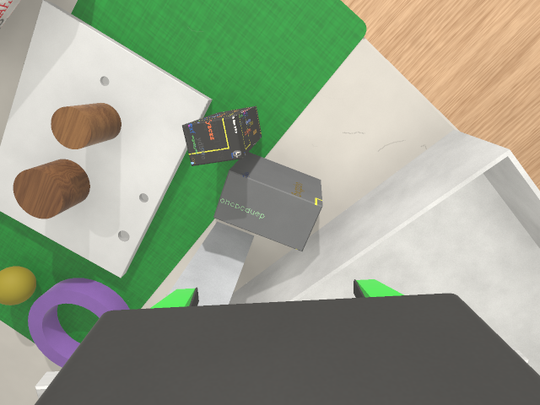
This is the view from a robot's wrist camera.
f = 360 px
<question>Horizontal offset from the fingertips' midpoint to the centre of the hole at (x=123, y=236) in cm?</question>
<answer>18.0cm.</answer>
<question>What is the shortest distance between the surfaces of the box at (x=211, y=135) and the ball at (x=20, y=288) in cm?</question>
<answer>25.3cm.</answer>
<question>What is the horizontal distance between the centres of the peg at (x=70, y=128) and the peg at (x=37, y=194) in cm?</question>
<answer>7.2cm.</answer>
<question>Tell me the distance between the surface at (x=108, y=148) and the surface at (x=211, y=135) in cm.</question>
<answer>14.8cm.</answer>
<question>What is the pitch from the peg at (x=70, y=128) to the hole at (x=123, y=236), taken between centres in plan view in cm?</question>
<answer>11.0cm.</answer>
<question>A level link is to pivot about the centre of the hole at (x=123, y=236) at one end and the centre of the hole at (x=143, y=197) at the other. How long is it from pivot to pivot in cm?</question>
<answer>4.8cm.</answer>
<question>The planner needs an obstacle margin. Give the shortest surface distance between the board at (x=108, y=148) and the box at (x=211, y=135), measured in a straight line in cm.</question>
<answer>1.0cm.</answer>
